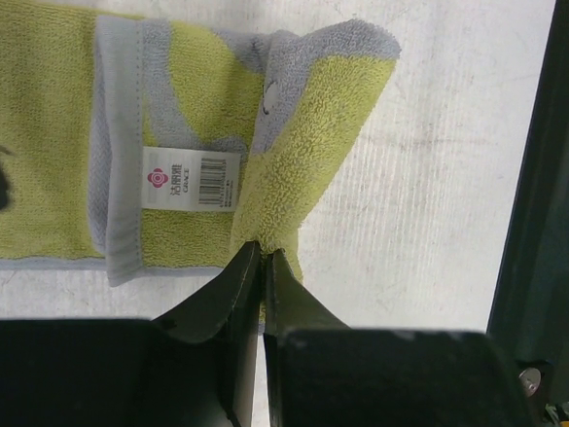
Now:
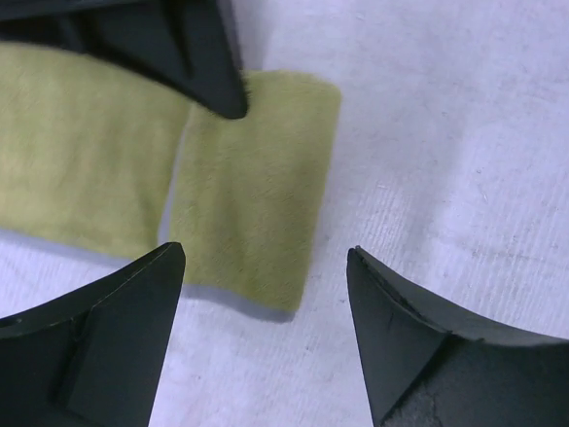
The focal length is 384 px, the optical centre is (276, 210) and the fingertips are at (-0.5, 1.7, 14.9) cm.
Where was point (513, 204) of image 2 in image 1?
[425, 94]
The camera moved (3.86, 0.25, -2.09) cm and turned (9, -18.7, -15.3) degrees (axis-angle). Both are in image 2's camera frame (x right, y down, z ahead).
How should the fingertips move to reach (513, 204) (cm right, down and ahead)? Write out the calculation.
Match in image 1: (425, 94)
Lens distortion: small
Without the rotation = (425, 94) rotated by (-9, 18.7, 15.3) degrees = (613, 209)
Shift in x = 613 - 513 = 100 px
Pixels from centre = 613 - 276 = 337 px
Depth = (focal length * move right - pixels from centre * move ahead) / shift = (384 * 3.86 - 337 * (-2.09)) / 100 = (1482.24 - (-704.33)) / 100 = 2186.57 / 100 = 21.9 cm
Right of the camera: about 13.7 cm
Down from the camera: about -0.3 cm
Offset = (right, down, depth) - fingertips = (13.7, -0.3, 21.9) - (-0.5, 1.7, 14.9) = (14.2, -2.0, 7.0) cm
Between the fingers? no
